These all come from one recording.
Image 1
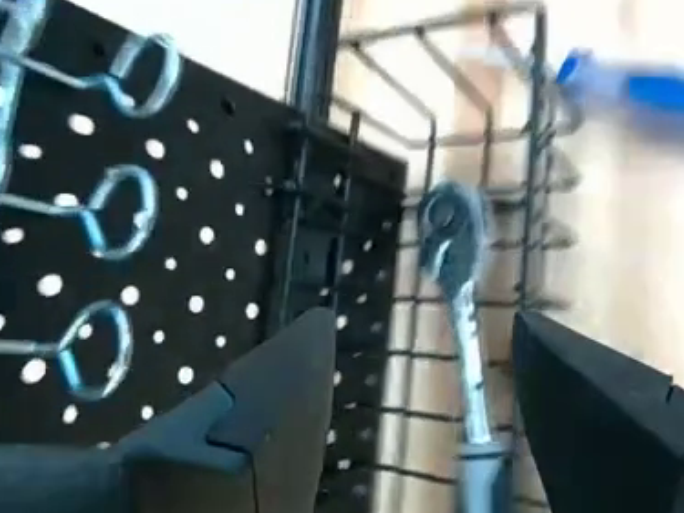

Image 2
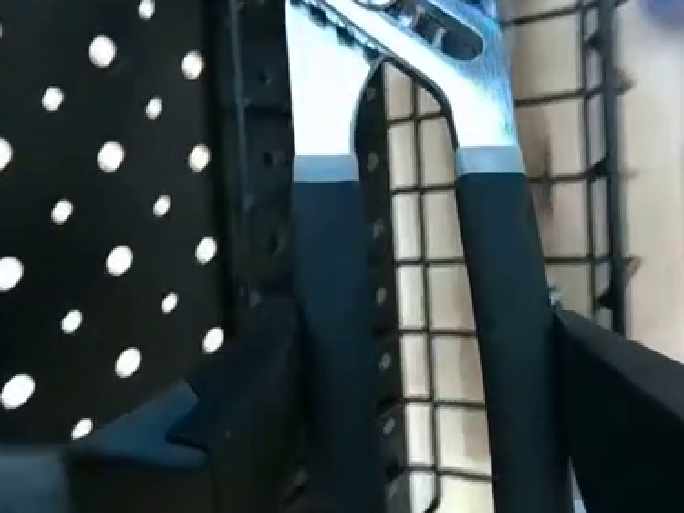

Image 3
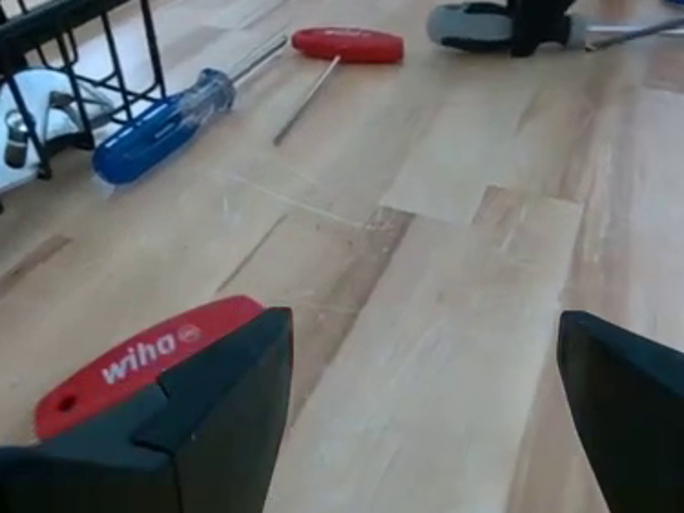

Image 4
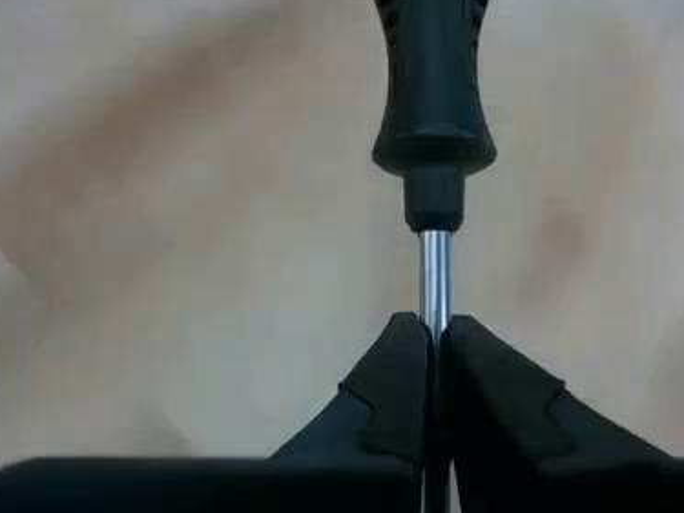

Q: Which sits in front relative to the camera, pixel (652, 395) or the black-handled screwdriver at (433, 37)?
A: the black-handled screwdriver at (433, 37)
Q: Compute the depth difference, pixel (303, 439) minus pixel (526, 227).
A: -9.8 cm
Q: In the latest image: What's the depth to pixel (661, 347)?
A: 14.0 cm
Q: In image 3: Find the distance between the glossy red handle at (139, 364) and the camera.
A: 19.9 cm
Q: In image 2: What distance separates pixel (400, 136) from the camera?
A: 24.2 cm
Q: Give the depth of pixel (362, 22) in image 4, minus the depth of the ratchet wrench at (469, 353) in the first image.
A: -4.1 cm
